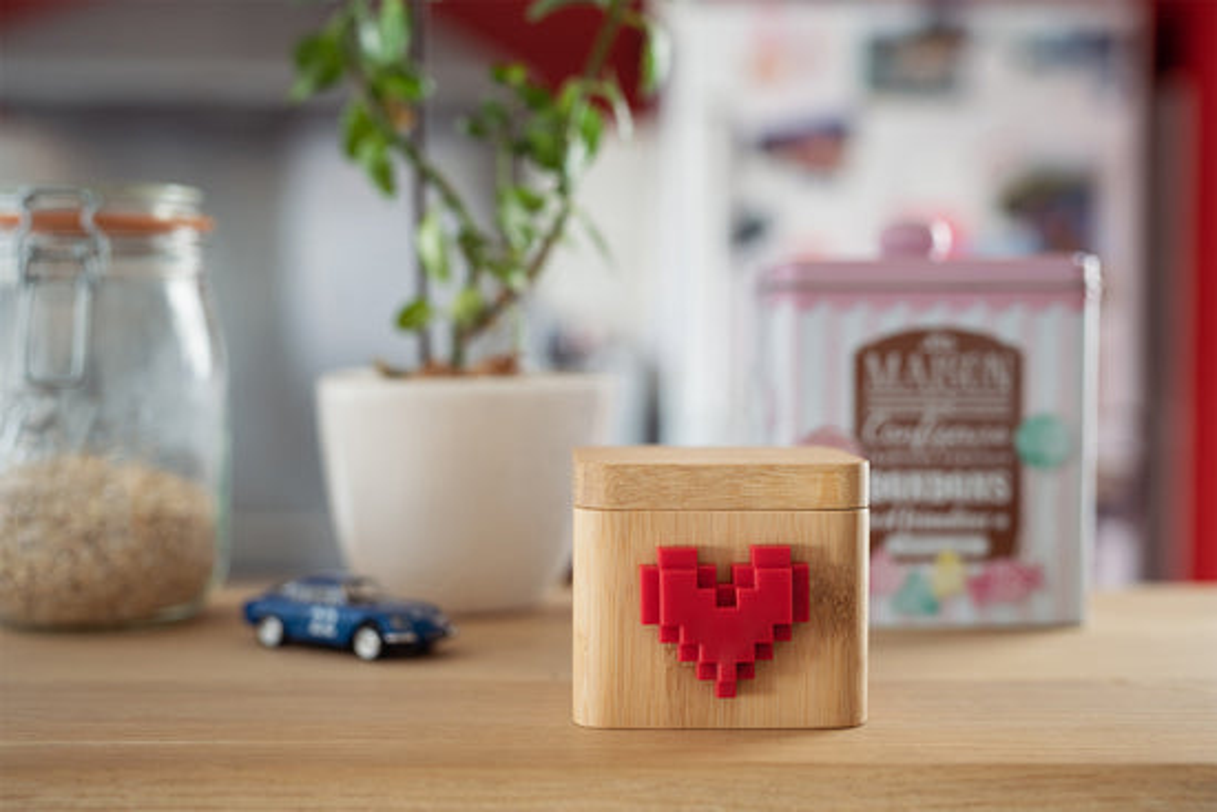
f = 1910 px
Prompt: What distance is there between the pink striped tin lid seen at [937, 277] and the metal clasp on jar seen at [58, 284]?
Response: 388 mm or so.

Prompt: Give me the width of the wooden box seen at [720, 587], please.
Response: 102 mm or so.

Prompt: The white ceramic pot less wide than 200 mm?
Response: yep

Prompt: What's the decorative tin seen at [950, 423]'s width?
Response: It measures about 148 mm.

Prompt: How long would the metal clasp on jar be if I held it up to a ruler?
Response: I'd guess 87 mm.

